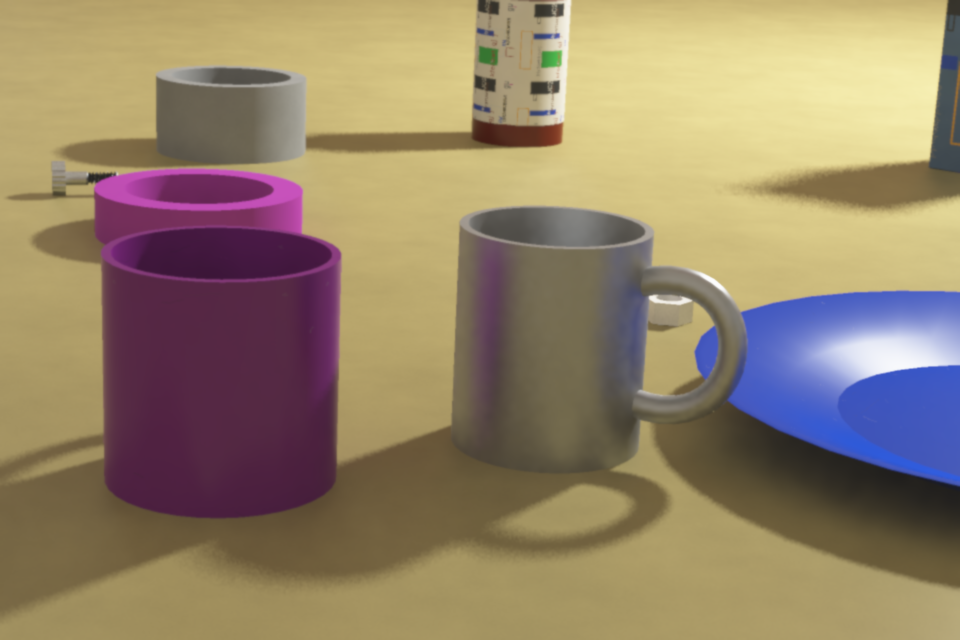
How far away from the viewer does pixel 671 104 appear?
142.0cm

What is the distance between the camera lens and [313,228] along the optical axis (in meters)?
0.938

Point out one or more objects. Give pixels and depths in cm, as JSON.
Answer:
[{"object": "mug", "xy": [570, 339], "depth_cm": 58.6}, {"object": "bolt", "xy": [73, 178], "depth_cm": 98.5}]

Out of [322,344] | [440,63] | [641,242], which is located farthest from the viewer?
[440,63]

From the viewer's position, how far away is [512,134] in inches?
47.19

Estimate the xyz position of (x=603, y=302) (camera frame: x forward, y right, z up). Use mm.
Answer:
(586, 41, 6)

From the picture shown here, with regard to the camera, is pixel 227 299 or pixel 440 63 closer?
pixel 227 299

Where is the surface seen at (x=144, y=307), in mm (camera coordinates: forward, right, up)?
(534, -101, 4)

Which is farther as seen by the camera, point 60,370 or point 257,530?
point 60,370

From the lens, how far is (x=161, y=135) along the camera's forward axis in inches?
43.96

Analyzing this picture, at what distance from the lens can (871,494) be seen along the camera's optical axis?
1.944ft

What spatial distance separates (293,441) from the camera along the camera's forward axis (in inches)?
21.73

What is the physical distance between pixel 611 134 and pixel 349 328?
0.549m

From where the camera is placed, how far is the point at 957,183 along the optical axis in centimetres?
114.3

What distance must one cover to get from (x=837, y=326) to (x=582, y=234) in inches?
6.10

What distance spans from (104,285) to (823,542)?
0.237m

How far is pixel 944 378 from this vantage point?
711 mm

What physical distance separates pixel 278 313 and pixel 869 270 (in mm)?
448
